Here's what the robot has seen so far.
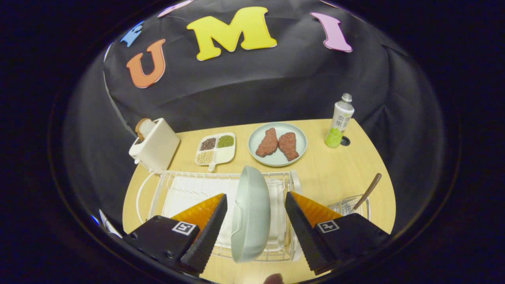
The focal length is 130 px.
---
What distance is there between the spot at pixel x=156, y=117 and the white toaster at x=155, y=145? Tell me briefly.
approx 15 in

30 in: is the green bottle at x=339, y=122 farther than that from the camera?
Nope

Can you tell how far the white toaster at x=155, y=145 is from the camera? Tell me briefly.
15 in, roughly.

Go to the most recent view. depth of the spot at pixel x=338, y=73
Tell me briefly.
About 17 in.

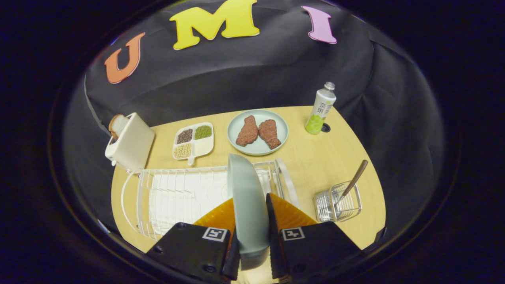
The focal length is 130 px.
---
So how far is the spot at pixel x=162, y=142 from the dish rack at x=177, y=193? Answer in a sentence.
It's about 11 in.

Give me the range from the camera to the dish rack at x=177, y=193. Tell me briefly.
Approximately 12 in.

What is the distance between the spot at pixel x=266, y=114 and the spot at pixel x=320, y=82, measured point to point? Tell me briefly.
Just about 16 in.

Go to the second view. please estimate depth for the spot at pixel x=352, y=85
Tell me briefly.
Roughly 21 in from the viewpoint.

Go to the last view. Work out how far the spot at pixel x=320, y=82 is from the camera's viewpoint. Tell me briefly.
Estimated at 22 in.

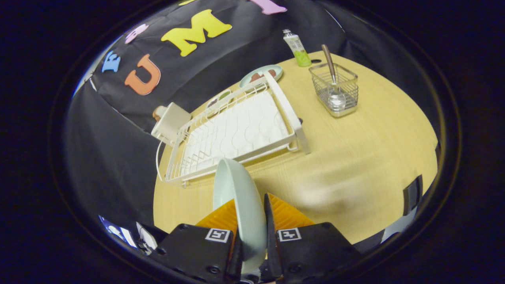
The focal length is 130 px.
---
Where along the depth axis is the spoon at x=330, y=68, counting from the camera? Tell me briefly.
Looks like 8 in.

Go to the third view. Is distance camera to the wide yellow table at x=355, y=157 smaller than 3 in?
Nope

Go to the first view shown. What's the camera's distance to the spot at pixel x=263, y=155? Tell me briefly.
Roughly 17 in from the viewpoint.

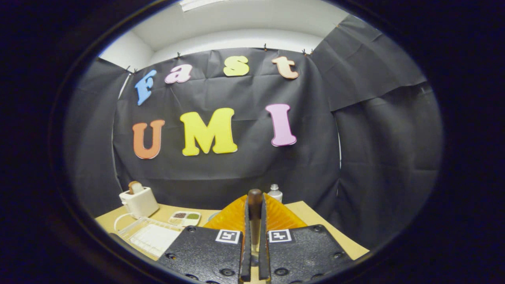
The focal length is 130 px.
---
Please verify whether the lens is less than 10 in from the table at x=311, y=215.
Nope

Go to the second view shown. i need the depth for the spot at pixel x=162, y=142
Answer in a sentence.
The camera is 18 in from the spot at pixel x=162, y=142.

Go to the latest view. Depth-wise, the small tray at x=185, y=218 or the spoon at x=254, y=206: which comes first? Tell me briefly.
The spoon, it seems.

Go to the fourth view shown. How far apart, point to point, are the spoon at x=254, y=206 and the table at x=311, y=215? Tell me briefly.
Somewhere around 22 in.

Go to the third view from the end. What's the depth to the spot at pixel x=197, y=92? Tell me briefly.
Depth: 21 in.

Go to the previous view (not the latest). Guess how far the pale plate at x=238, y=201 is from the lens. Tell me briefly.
About 4 in.

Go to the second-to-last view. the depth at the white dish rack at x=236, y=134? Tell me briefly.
Approximately 14 in.

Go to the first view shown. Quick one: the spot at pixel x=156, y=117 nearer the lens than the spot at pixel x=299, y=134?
Nope

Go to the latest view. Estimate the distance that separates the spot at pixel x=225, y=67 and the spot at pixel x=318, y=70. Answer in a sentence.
It's about 30 in.

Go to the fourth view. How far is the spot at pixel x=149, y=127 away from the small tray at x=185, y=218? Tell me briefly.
Straight line: 28 in.

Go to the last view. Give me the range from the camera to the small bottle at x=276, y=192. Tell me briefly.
About 18 in from the camera.

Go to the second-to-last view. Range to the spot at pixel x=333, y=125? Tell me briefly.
9 in, roughly.

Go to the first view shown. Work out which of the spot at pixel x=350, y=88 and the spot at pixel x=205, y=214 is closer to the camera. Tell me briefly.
Looks like the spot at pixel x=205, y=214.

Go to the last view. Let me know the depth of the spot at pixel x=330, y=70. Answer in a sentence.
I'd estimate 27 in.

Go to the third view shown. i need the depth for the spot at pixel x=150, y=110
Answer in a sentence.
I'd estimate 28 in.

